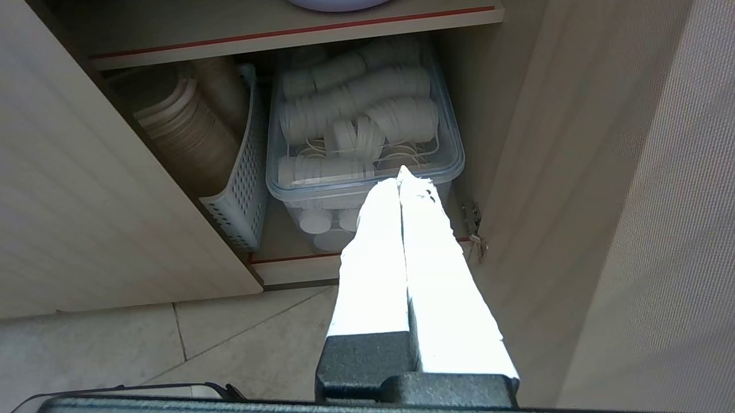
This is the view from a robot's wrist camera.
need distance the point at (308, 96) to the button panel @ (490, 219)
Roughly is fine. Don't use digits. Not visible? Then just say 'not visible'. not visible
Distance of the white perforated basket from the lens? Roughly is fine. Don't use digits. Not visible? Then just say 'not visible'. Sixty-six centimetres
